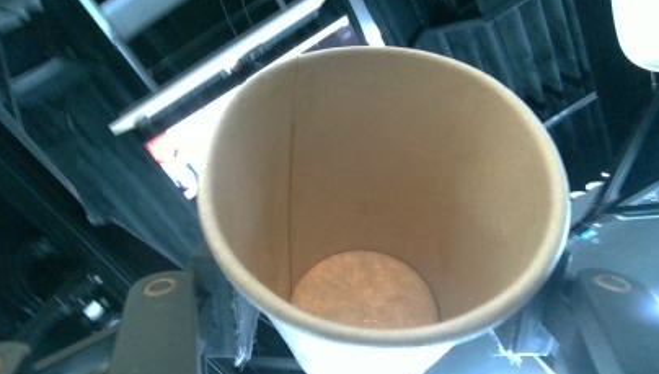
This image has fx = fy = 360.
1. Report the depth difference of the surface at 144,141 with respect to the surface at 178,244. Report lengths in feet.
-1.1 feet.
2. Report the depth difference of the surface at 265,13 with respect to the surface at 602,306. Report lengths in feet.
5.7 feet.
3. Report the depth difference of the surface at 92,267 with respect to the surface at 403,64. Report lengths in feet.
3.4 feet.
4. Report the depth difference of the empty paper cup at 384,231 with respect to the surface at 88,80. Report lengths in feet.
-5.7 feet.
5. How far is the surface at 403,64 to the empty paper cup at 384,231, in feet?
0.3 feet.
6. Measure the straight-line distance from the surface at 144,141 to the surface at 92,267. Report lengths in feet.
3.3 feet.
